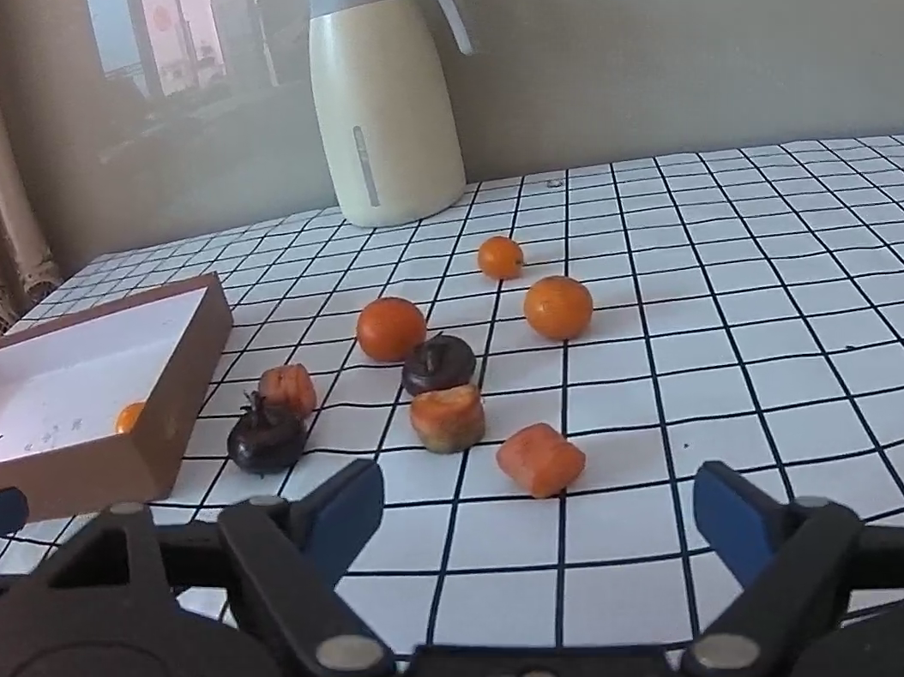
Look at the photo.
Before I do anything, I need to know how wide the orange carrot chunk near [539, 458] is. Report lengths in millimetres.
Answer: 31
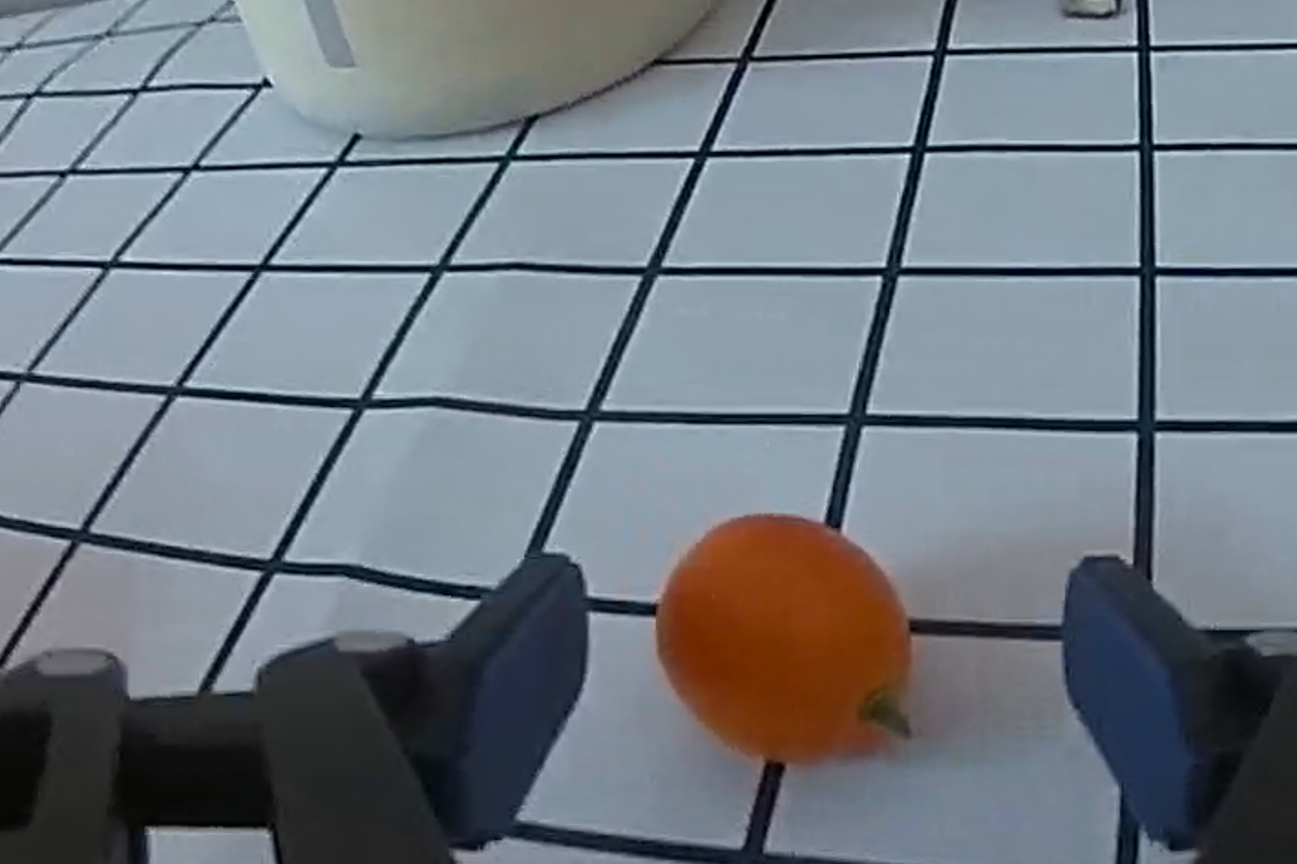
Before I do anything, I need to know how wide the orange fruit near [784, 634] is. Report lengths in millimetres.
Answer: 31
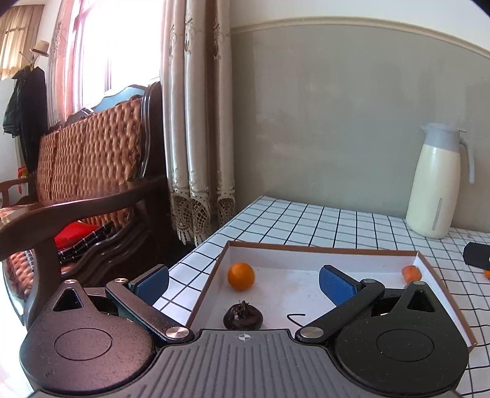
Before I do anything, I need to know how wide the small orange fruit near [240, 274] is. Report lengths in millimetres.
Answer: 38
